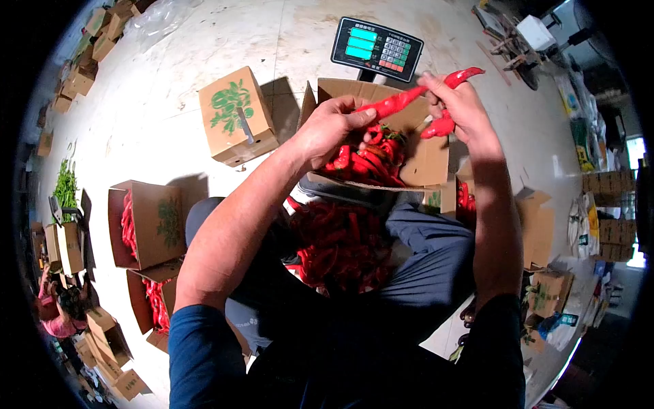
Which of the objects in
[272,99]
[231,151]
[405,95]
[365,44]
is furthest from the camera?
[272,99]

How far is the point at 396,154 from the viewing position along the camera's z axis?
1.909 ft

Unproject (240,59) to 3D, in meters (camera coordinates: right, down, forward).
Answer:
(-0.444, -0.702, 0.741)

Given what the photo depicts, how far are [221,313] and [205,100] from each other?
67.5 cm

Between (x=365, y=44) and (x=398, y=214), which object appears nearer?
(x=365, y=44)

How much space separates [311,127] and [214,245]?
18.9 cm

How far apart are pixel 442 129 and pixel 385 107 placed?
0.298 feet

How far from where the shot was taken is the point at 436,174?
0.437 m

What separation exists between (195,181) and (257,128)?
1.286 feet

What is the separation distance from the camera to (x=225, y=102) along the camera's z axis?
0.567 m

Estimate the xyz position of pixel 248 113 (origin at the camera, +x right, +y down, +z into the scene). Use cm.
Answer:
(-26.7, -29.5, 57.3)

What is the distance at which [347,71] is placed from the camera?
2.448 ft

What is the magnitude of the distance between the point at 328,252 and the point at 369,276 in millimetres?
177

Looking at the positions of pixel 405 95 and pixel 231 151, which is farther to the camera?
pixel 231 151

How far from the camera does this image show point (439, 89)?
0.235 metres

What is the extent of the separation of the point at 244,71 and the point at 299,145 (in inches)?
22.20

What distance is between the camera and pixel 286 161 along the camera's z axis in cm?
25.2

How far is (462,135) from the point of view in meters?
0.255

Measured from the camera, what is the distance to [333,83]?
0.396m

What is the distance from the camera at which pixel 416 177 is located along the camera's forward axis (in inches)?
20.33

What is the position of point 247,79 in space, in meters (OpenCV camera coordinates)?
(-0.287, -0.427, 0.566)

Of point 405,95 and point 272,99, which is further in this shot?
point 272,99

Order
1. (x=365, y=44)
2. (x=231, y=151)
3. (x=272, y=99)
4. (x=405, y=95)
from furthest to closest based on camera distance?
(x=272, y=99) → (x=231, y=151) → (x=365, y=44) → (x=405, y=95)
